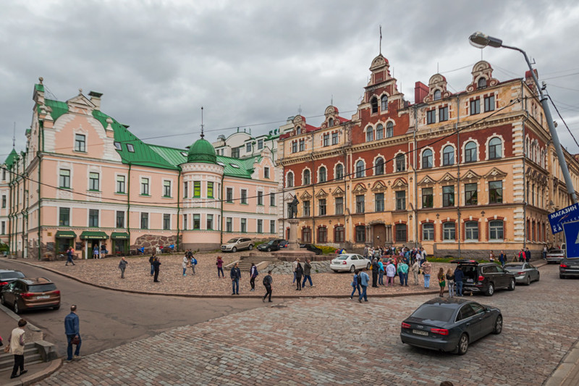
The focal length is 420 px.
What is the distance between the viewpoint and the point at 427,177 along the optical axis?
150ft

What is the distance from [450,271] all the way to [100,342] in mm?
16590

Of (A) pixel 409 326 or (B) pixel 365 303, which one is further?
(B) pixel 365 303

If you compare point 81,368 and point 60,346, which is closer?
point 81,368

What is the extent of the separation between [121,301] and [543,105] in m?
20.0

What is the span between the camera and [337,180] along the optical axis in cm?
5400

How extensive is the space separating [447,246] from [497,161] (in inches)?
380

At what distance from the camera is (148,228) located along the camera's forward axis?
49594mm

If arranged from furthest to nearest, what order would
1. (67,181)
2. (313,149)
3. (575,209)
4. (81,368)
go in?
(313,149)
(67,181)
(81,368)
(575,209)

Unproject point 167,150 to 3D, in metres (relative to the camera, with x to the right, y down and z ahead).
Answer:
(-16.23, -5.68, 56.22)

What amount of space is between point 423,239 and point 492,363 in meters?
35.6

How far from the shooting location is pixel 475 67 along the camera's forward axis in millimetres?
42438

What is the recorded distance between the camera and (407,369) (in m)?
10.7

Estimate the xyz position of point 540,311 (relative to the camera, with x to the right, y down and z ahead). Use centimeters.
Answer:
(1021, 483, 1720)

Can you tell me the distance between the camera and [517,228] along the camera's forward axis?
128 feet

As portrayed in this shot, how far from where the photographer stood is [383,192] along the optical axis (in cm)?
4919

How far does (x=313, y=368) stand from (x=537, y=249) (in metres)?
39.7

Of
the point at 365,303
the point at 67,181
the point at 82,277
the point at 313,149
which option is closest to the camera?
the point at 365,303

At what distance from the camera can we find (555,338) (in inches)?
520

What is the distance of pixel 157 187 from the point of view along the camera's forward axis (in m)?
50.8

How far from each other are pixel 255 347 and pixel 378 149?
4010cm

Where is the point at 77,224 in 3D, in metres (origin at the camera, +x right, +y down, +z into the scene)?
(-22.11, 3.25, 44.12)

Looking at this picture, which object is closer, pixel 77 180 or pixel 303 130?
pixel 77 180
